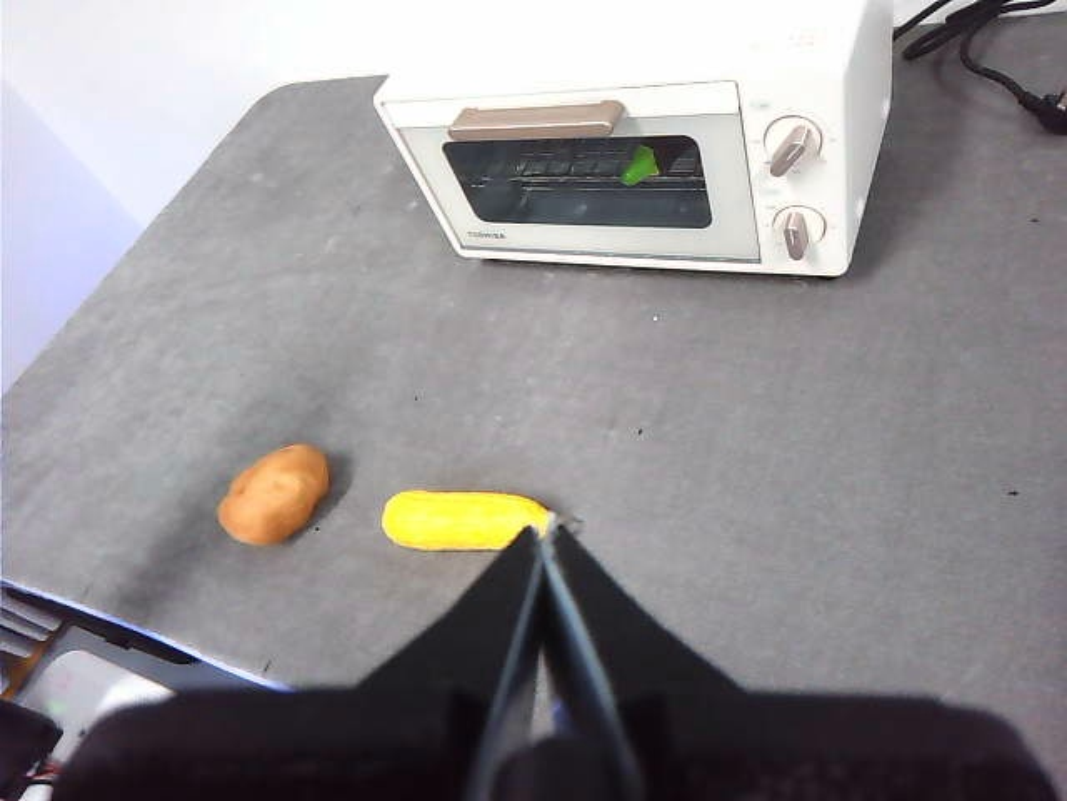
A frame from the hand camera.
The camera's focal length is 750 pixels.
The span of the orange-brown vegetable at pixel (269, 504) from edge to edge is 6.3cm.
